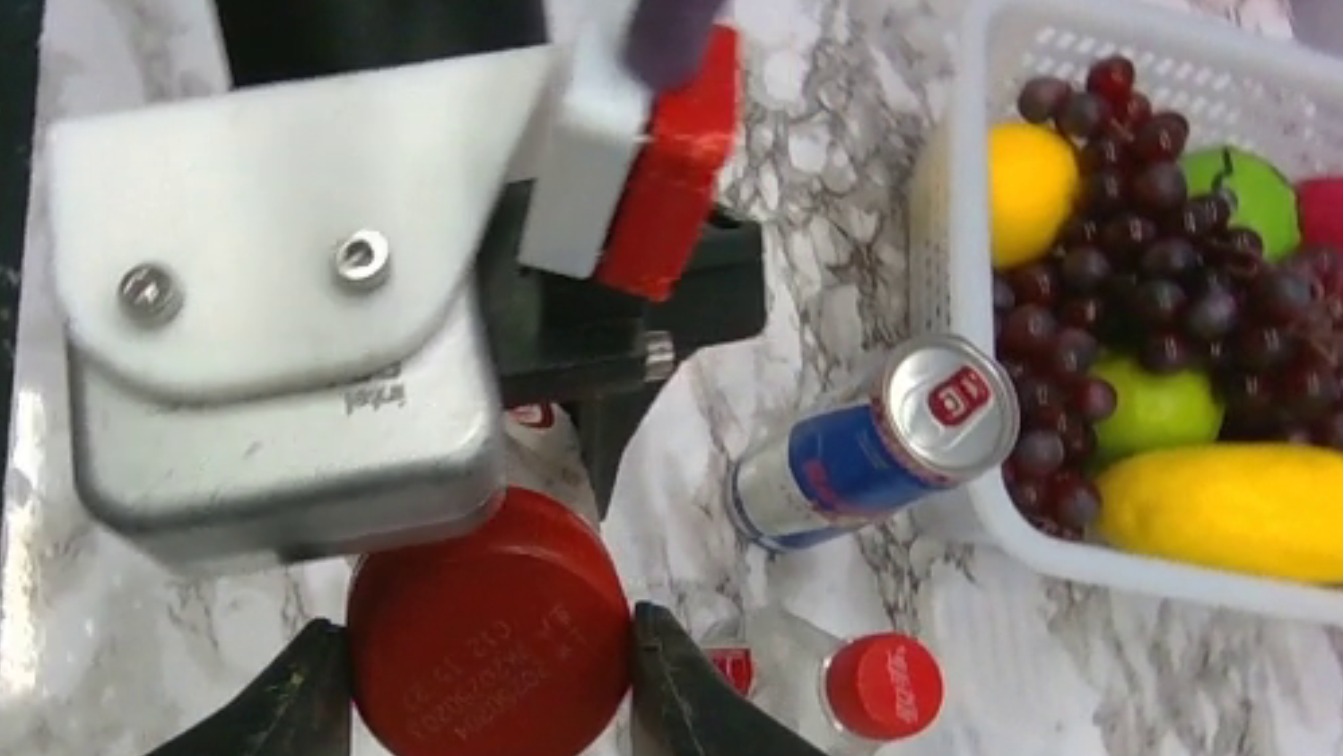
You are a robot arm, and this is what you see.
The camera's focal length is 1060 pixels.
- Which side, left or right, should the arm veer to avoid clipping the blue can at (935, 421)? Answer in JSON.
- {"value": "left"}
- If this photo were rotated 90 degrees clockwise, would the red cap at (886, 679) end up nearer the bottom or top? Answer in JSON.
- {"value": "bottom"}
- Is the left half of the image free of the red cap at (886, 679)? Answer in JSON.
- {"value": "yes"}
